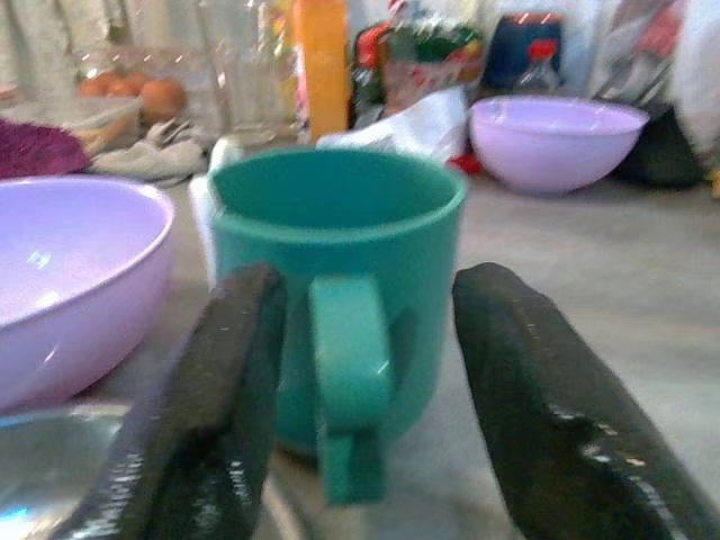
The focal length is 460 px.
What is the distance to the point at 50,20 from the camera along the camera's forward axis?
819mm

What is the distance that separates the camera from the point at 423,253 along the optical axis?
11.9 centimetres

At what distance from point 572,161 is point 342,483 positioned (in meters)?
0.323

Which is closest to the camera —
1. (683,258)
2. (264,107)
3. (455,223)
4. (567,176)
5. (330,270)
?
(330,270)

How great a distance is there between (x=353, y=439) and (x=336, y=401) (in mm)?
16

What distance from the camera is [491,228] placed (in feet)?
1.048

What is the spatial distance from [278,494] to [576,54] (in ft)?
1.575

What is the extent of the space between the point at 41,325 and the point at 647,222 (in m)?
0.353

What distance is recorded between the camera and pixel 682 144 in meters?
0.373

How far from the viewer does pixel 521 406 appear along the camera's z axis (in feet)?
0.207

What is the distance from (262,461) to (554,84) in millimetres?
474

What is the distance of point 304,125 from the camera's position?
0.466 m

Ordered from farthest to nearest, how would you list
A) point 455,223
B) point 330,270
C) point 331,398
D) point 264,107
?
1. point 264,107
2. point 455,223
3. point 330,270
4. point 331,398

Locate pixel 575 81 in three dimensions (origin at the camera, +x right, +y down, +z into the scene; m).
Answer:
(0.207, -0.177, 0.443)

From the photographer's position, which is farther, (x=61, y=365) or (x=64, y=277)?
(x=64, y=277)

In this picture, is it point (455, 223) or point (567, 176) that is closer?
point (455, 223)

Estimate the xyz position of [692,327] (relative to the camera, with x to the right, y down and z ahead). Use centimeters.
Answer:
(15.7, 3.1, 21.8)

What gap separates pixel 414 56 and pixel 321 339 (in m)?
0.413

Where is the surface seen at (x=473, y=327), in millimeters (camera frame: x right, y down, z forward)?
(21, 12, 87)

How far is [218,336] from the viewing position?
6.8cm

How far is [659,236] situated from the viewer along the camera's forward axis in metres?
0.302

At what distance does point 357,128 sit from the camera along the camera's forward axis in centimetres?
46.7

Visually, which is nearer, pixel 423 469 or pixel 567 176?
pixel 423 469
